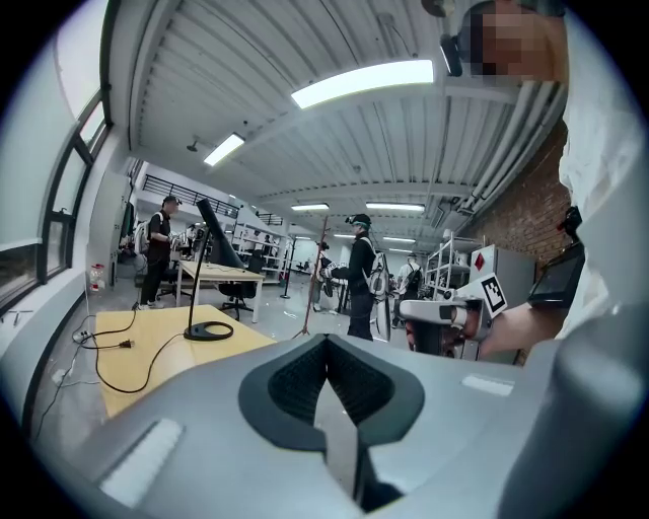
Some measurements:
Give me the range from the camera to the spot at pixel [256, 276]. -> Approximately 2.07 m
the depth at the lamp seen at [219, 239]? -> Approximately 0.50 m
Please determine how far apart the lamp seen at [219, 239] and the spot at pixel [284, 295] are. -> Approximately 3.66 m
